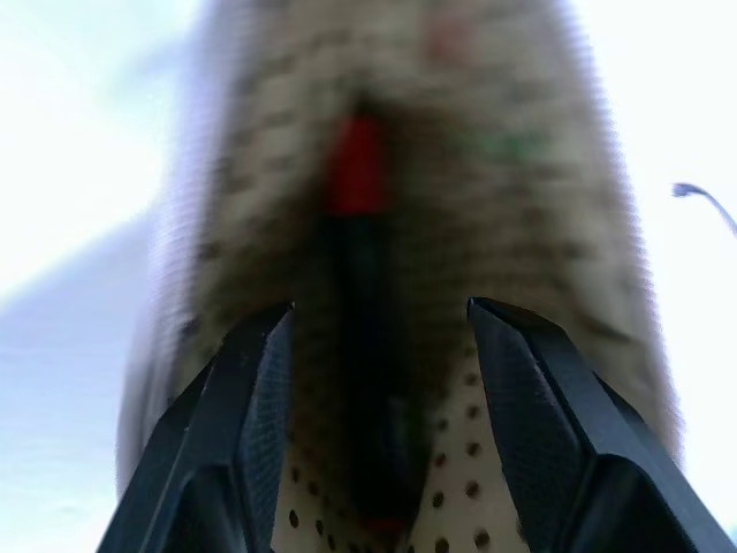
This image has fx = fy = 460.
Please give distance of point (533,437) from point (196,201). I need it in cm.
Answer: around 6.9 centimeters
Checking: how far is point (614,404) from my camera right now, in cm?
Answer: around 6.4 centimeters
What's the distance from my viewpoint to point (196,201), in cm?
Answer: around 8.1 centimeters
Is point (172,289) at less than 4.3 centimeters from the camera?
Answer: no
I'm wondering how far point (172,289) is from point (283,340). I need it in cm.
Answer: around 2.1 centimeters
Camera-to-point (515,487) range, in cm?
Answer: around 7.8 centimeters
